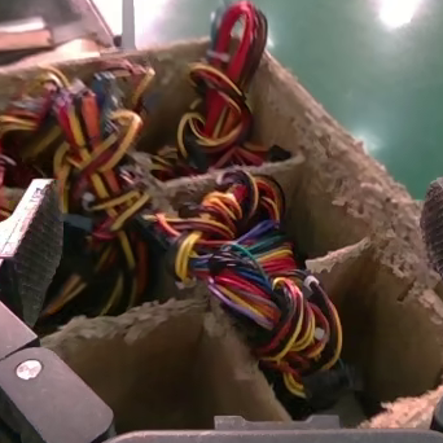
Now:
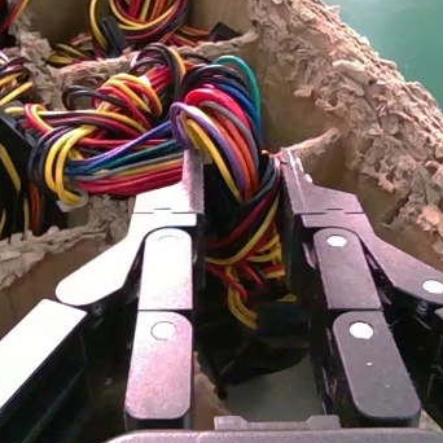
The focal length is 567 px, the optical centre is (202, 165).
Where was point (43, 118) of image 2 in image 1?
[170, 225]
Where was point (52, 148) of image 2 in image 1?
[180, 248]
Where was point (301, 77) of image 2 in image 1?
[337, 190]
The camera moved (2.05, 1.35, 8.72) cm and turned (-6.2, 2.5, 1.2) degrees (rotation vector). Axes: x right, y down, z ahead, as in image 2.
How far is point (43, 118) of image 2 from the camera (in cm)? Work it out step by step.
In image 1: (170, 225)
Lens distortion: small
With the camera's turn undone = (170, 225) rotated by (6.2, -2.5, -1.2) degrees = (146, 164)
Disparity in x = 146 − 43 = 103 px
Pixels from centre = 146 − 202 = -56 px
Depth = (focal length × move right − pixels from centre × move ahead) / disparity = (567 × 2.05 − (-56) × 8.72) / 103 = (1162.35 − (-488.32)) / 103 = 1650.67 / 103 = 16.0 cm
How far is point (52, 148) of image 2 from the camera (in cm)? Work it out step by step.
In image 1: (180, 248)
Lens distortion: small
With the camera's turn undone = (180, 248) rotated by (6.2, -2.5, -1.2) degrees = (157, 187)
Disparity in x = 157 − 52 = 105 px
Pixels from centre = 157 − 202 = -45 px
Depth = (focal length × move right − pixels from centre × move ahead) / disparity = (567 × 2.05 − (-45) × 8.72) / 105 = (1162.35 − (-392.4)) / 105 = 1554.75 / 105 = 14.8 cm
